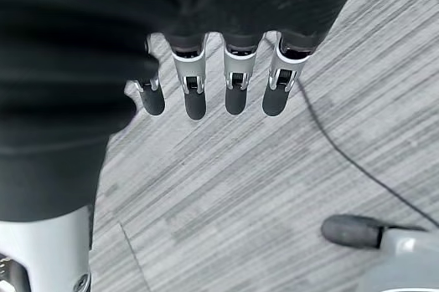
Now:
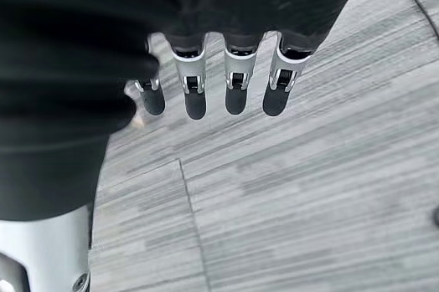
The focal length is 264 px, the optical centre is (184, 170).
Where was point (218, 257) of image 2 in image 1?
out of view
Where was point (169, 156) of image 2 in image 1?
[111, 221]
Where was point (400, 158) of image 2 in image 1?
[283, 188]
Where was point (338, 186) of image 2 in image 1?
[243, 221]
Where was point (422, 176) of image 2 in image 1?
[304, 200]
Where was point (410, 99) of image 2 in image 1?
[280, 134]
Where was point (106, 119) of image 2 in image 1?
on the gripper
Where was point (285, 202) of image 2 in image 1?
[207, 243]
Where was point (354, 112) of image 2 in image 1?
[241, 154]
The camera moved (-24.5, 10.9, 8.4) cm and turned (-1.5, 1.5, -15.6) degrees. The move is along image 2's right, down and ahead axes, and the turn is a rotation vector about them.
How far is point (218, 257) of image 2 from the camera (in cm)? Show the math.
In image 1: out of view, so can't triangulate
Depth by eye ≈ 66.4 cm
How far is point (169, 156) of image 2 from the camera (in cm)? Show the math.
In image 1: (111, 221)
Lens distortion: small
Corrected for the turn = (111, 221) rotated by (1.5, -1.5, 15.6) degrees = (94, 192)
Parallax in x = 94 - 169 = -75 px
Pixels from centre = 94 - 184 = -90 px
Depth = (focal length × move right - pixels from centre × move ahead) / parallax = (264 × (-24.5) - (-90) × 8.4) / (-75) = (-6468 - (-756)) / (-75) = -5712 / (-75) = 76.2 cm
